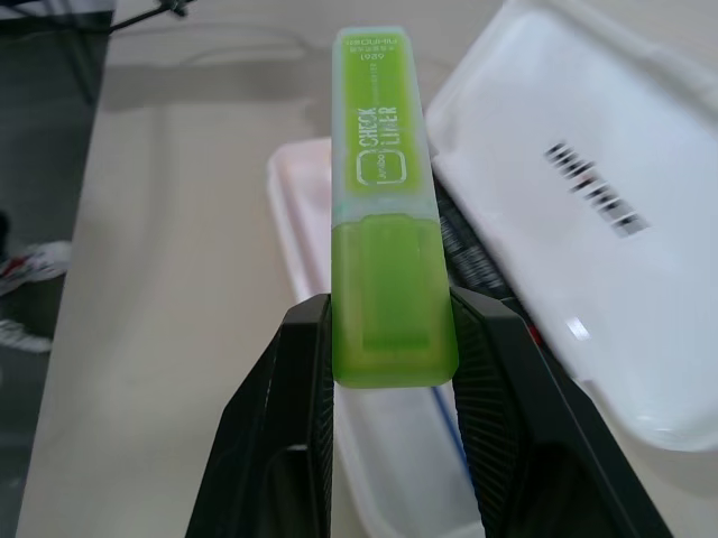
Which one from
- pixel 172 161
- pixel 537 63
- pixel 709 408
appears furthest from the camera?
pixel 172 161

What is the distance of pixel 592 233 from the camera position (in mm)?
174

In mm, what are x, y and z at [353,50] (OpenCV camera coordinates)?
(0, -64, 130)

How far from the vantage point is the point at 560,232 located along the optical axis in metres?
0.183

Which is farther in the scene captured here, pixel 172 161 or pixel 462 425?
pixel 172 161

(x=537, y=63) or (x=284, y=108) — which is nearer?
(x=537, y=63)

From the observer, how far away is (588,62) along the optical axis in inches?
7.09

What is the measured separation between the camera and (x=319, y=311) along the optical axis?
85mm

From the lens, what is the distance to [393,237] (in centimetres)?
9.5

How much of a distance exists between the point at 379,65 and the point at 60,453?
172mm

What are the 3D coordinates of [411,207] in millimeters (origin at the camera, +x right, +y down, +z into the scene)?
(13, -13, 99)

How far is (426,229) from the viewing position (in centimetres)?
9.7

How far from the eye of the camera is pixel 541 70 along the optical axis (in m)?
0.196

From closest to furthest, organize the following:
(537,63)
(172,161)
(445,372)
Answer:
1. (445,372)
2. (537,63)
3. (172,161)

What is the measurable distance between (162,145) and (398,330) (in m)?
0.247

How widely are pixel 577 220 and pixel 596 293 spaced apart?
0.100ft

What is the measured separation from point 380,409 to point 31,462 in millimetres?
127

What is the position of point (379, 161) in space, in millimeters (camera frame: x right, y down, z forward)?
(7, -26, 107)

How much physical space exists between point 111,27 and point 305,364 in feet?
1.305

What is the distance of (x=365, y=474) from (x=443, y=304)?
0.088 meters

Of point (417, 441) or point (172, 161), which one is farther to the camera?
point (172, 161)

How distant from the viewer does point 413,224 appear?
9.7 centimetres

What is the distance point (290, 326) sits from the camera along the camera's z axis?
77 mm
